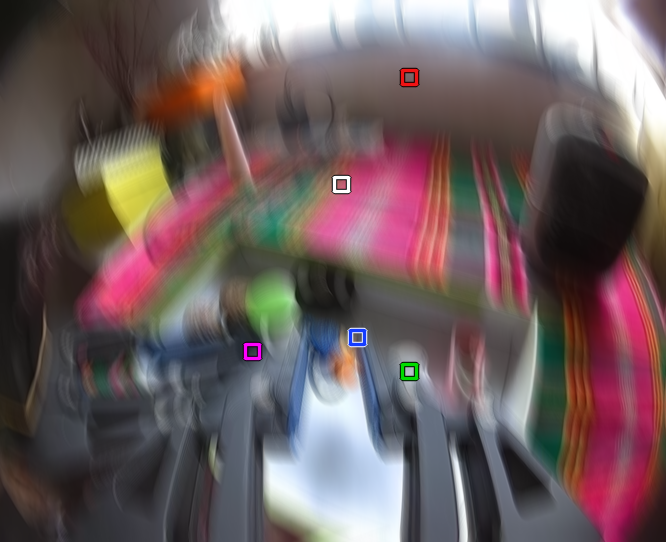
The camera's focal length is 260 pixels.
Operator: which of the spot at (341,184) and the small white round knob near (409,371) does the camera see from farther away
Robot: The spot at (341,184).
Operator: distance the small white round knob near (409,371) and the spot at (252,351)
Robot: 0.097 m.
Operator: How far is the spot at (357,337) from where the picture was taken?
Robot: 0.162 m.
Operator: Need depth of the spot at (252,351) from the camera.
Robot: 0.155 m.
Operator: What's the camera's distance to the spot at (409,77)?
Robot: 0.353 m.
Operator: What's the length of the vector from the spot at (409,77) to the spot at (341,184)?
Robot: 0.297 m.
